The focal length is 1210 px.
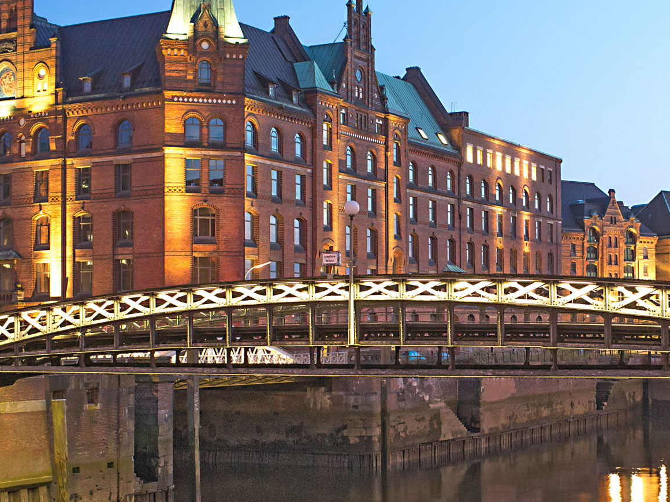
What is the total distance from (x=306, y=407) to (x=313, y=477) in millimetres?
5277

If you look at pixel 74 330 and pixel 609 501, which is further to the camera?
pixel 609 501

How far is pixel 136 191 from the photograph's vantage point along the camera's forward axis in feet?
243

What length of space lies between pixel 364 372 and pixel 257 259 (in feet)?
127

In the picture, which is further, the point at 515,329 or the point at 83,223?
the point at 83,223

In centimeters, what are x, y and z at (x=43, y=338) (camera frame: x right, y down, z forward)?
(-1136, 343, 4772)

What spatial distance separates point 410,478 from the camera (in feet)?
217

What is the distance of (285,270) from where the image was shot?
78.4 meters

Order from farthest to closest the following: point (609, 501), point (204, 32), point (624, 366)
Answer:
point (204, 32) > point (609, 501) > point (624, 366)

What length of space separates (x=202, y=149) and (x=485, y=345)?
40.0m

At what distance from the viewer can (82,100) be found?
7586 centimetres

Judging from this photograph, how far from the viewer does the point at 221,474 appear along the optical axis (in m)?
66.0

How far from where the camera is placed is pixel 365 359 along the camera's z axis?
238 ft

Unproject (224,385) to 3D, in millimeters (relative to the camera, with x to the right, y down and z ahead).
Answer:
(-5522, 6743, 61225)

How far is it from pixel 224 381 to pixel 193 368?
20.8 metres

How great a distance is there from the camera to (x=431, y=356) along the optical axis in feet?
258

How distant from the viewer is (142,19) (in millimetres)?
79228

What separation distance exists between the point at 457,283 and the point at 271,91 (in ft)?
143

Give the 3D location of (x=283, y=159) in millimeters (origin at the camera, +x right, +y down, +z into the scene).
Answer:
(-3317, -5879, 78066)

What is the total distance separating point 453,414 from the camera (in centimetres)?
7586

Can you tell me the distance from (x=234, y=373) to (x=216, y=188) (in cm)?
3626

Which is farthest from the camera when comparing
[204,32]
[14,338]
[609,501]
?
[204,32]

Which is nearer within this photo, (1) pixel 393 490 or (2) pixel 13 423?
(2) pixel 13 423
